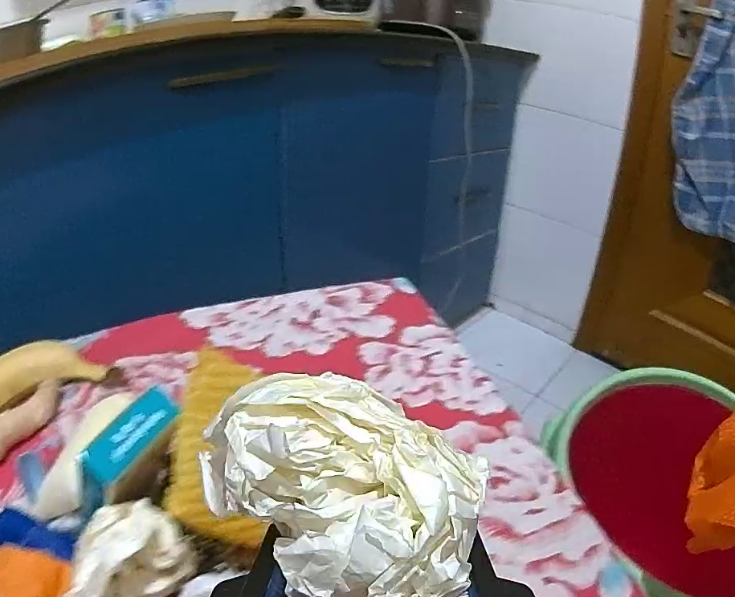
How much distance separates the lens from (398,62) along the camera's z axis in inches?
32.46

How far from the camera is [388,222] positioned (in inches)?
39.04

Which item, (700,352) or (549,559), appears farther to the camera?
(700,352)

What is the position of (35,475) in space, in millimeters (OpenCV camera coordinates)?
(-199, 93, 233)

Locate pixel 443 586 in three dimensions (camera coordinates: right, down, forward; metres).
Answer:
(0.014, 0.053, 0.081)

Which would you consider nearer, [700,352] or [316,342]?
[316,342]

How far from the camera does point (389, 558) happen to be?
0.08m

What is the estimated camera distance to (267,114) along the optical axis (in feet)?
2.23

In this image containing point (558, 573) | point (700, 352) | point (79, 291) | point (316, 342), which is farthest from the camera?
point (700, 352)

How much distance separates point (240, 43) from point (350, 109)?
247 millimetres

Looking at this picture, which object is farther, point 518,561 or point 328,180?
point 328,180

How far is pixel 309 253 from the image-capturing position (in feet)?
2.80

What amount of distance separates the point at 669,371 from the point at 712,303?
0.87 meters

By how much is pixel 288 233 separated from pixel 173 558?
67.1 centimetres

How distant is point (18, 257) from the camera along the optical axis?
47.2 centimetres

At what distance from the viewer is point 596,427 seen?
14.11 inches

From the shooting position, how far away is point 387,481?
89 millimetres

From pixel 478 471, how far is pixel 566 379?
4.112 feet

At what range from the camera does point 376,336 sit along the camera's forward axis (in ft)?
1.29

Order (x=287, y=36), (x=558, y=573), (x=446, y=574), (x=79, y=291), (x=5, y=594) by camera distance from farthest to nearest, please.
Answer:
(x=287, y=36) → (x=79, y=291) → (x=558, y=573) → (x=5, y=594) → (x=446, y=574)

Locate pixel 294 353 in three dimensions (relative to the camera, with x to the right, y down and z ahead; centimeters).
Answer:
(-5.5, 4.1, 37.2)

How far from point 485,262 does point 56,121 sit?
1168mm

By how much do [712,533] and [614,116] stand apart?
1.16m
